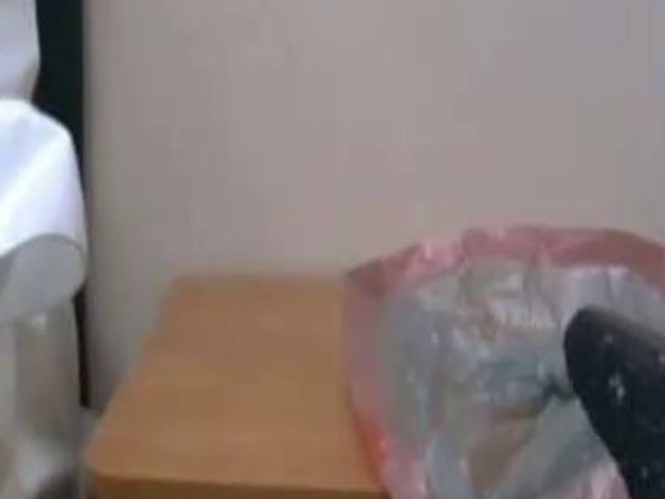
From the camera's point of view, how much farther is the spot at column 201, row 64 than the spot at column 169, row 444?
Approximately 9.7 inches.
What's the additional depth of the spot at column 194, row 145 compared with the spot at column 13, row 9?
It's 6.5 inches farther away.
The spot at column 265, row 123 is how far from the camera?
28.0 inches from the camera.
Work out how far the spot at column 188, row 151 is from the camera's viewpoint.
The spot at column 188, row 151 sits about 28.0 inches away.
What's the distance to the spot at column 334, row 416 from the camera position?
Roughly 19.4 inches from the viewpoint.
